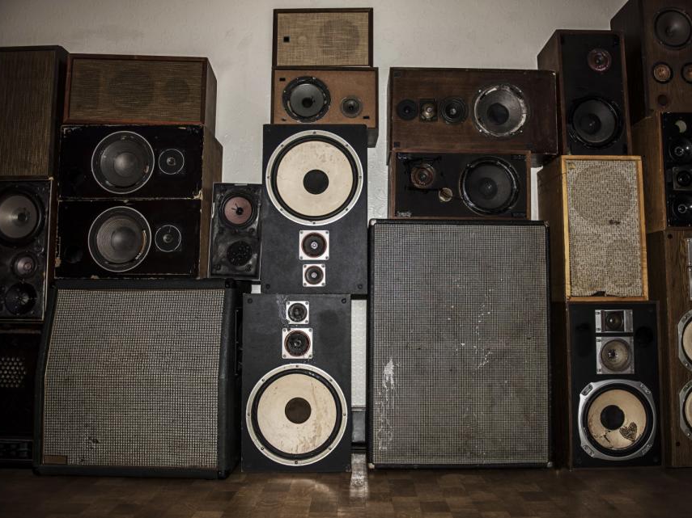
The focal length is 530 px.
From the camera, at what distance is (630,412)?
2.25 metres

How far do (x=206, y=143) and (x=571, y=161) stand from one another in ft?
5.47

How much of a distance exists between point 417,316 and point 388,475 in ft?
2.21

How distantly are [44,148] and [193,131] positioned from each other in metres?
0.69

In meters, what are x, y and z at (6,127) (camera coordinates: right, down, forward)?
(-1.59, -0.62, 2.50)

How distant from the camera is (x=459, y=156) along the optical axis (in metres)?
2.42

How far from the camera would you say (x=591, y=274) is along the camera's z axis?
7.51ft

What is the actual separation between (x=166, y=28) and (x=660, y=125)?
8.72 ft

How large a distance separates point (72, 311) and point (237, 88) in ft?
4.95

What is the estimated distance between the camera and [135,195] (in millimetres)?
2420

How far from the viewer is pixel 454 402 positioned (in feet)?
7.16

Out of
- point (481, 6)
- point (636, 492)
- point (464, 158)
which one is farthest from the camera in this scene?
point (481, 6)

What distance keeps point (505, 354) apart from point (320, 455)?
2.86 feet

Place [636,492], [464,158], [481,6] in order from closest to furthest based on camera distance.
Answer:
[636,492] < [464,158] < [481,6]

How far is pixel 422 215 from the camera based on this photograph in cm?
239

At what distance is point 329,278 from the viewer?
227cm

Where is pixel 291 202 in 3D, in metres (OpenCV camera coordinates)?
(-0.24, -0.25, 2.32)

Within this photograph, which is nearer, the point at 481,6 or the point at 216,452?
the point at 216,452

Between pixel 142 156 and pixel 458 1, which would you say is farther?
pixel 458 1

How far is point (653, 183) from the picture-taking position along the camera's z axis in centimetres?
244

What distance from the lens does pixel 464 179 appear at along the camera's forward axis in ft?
7.86

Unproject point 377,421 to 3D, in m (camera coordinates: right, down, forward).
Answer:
(0.13, 0.67, 2.18)
